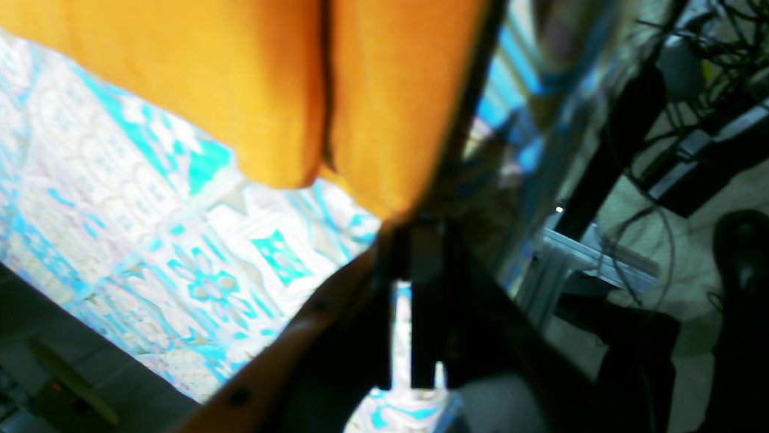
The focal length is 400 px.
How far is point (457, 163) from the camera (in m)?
0.113
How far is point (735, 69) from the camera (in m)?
0.585
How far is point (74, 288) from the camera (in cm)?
42.5
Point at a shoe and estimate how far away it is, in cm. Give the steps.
Pixel: (753, 255)
Edges: (745, 328), (757, 211)
Size in pixels = √((757 − 745)² + (328 − 211)²) = 118 px
Real size ≈ 21.4 cm
Depth = focal length × real size / size in pixels = 400 × 21.4 / 118 = 72.5 cm
